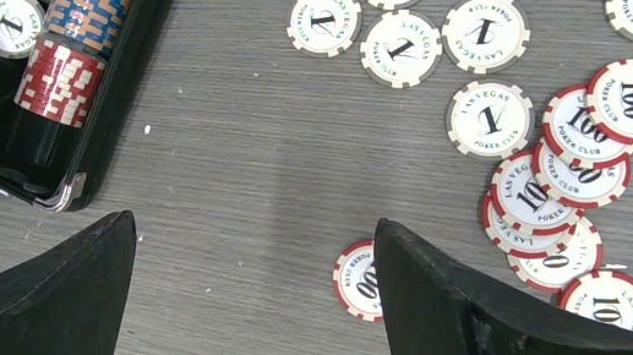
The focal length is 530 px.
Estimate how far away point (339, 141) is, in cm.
27.4
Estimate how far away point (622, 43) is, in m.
0.239
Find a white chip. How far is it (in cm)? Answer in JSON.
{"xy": [400, 49], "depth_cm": 26.4}
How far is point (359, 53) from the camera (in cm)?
27.2
